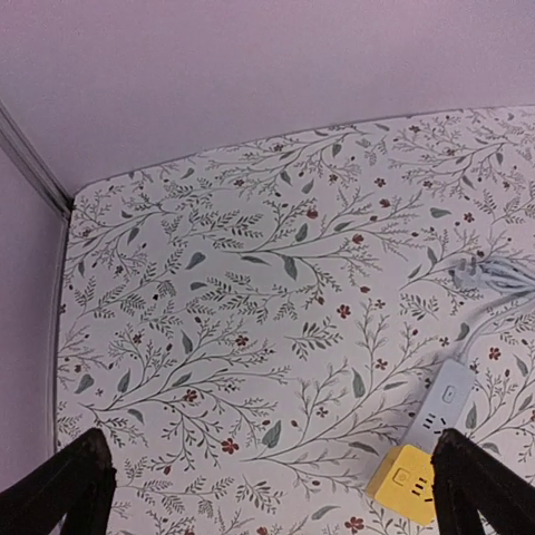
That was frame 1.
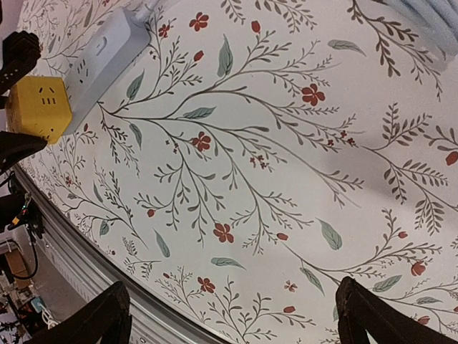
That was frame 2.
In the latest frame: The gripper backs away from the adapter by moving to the right.
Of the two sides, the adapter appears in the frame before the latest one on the right.
